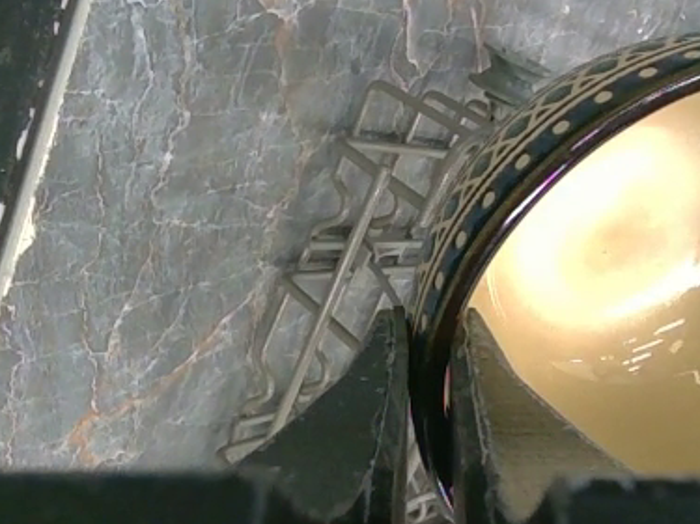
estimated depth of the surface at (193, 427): 0.336 m
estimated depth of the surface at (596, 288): 0.174 m
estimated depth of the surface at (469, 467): 0.081 m
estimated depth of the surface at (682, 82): 0.112 m
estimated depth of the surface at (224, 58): 0.247 m
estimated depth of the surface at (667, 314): 0.176 m
